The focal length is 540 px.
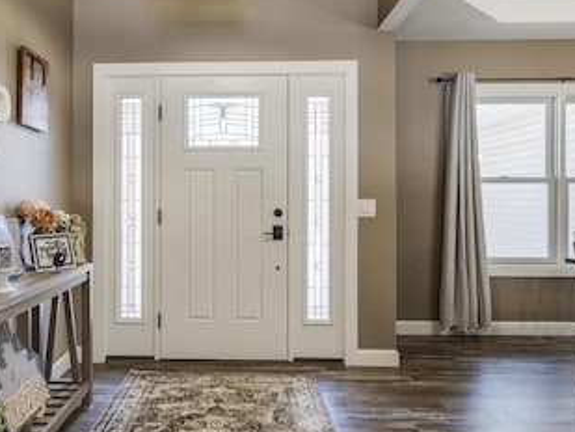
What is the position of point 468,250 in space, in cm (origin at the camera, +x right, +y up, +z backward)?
(150, -28, -478)

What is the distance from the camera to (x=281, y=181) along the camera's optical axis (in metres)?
4.00

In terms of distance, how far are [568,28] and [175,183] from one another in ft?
11.4

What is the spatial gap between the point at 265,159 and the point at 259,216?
0.43m

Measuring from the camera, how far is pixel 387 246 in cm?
409

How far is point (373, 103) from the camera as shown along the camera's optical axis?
13.1ft

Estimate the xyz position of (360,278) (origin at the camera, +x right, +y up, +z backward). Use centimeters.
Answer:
(51, -45, -406)

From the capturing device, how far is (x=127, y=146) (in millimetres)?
3948

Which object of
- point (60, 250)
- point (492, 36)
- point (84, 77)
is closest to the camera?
point (60, 250)

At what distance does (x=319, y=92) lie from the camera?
13.1 ft

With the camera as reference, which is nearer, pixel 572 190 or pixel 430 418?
pixel 430 418

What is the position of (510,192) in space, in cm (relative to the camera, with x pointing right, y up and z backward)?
(198, 22, -509)

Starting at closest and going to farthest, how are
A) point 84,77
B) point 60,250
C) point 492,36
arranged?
1. point 60,250
2. point 84,77
3. point 492,36

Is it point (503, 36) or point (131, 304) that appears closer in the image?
point (131, 304)

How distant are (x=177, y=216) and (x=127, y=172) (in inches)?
20.2

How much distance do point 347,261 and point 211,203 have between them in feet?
3.56

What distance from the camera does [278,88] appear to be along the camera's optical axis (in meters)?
3.96

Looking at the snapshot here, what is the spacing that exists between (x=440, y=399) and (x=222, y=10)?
9.88 ft

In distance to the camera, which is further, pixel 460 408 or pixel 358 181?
pixel 358 181

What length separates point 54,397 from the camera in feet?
9.34

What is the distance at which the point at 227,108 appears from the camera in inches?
156

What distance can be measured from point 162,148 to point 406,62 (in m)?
2.37

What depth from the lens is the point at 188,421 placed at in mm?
2896
